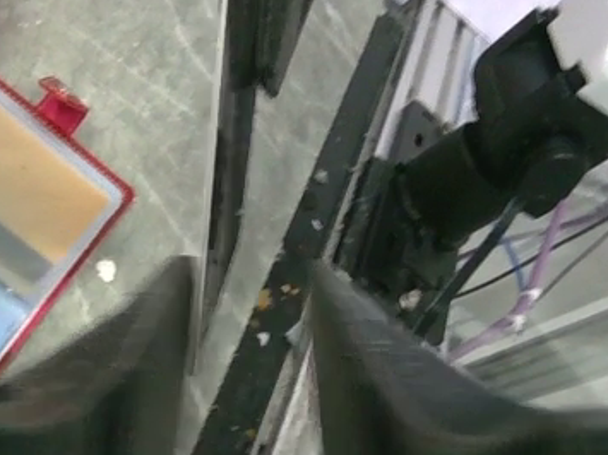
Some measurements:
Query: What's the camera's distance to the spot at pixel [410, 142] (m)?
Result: 0.486
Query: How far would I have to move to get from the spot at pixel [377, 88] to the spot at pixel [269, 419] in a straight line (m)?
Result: 0.298
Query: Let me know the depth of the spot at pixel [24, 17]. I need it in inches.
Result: 13.0
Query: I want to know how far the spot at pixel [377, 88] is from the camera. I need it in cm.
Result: 53.5
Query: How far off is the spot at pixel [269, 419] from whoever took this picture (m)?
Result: 0.333
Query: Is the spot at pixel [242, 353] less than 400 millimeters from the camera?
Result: Yes.
